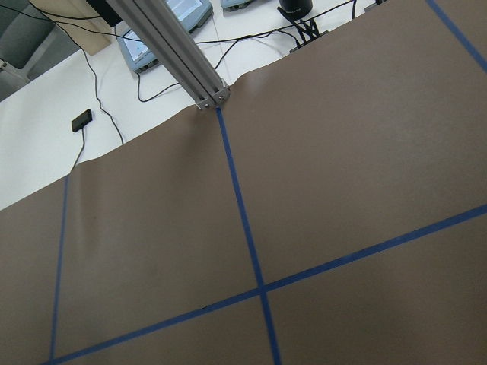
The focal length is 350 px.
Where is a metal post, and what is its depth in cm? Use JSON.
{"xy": [153, 20], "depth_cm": 52.3}
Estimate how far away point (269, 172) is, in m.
0.568
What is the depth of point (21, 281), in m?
0.720
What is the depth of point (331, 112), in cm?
56.3
